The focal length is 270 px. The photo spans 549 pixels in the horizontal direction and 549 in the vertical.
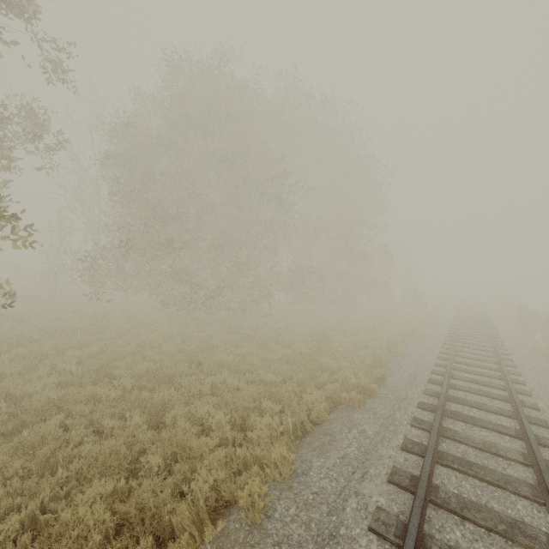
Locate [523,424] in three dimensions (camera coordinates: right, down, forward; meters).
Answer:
(5.26, 3.16, 5.79)

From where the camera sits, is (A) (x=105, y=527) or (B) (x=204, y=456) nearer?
(A) (x=105, y=527)

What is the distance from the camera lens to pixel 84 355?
9609mm

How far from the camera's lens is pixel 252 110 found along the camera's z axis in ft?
57.4

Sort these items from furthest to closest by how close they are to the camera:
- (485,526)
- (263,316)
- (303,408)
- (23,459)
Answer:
(263,316) → (303,408) → (23,459) → (485,526)

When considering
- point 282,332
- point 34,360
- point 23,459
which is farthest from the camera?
point 282,332

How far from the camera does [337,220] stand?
22.8 metres

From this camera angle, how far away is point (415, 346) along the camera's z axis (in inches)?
518

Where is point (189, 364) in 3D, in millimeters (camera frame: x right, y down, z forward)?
(-3012, 3194, 9688)

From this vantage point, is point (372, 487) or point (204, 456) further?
point (204, 456)

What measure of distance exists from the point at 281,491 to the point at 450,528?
225 centimetres

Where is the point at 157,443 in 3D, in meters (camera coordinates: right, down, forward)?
(-2.19, 3.17, 5.13)

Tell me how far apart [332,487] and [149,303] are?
2115 centimetres

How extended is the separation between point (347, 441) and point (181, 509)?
3.20m

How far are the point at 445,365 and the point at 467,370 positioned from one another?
659 mm

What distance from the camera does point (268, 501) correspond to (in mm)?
3764

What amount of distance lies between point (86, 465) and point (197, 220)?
12572mm

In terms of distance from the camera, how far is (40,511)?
415cm

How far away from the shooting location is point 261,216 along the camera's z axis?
16.4 metres

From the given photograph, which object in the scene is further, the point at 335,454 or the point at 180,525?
the point at 335,454

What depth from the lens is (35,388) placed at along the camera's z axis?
7.18 metres

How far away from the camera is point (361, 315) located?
2108 centimetres

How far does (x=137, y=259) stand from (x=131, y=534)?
1510 cm
